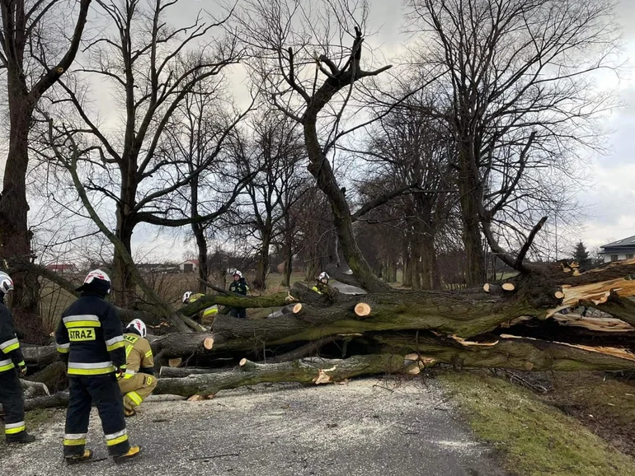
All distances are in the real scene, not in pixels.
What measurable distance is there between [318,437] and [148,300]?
7.18 metres

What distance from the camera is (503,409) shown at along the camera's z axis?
20.7 ft

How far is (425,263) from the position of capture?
20.3 meters

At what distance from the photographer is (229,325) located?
779 centimetres

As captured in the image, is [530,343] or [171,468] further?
[530,343]

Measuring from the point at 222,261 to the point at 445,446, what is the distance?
28435mm

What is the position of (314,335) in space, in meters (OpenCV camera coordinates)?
(-0.05, 1.45, 8.05)

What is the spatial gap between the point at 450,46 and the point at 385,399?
39.6 feet

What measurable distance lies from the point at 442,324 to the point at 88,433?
4827 mm

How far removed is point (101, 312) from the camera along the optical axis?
4686 millimetres

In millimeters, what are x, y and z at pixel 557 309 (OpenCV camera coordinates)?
(3327, 990, 7656)

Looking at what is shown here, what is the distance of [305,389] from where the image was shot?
726 centimetres

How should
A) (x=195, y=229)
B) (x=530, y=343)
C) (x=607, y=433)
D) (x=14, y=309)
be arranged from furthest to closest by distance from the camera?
(x=195, y=229) > (x=14, y=309) > (x=530, y=343) > (x=607, y=433)

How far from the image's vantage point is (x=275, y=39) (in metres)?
11.2

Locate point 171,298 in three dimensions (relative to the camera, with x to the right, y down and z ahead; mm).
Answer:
(-3838, 1598, 14161)

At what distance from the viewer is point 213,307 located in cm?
1125

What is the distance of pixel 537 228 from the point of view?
784cm

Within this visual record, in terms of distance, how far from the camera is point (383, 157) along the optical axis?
1533 cm

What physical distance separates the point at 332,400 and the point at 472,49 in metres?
12.5

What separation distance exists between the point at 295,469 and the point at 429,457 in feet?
3.85

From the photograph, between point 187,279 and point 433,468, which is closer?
point 433,468

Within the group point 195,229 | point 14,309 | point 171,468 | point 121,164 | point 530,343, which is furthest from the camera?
point 195,229

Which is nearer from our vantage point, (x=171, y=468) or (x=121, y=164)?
(x=171, y=468)
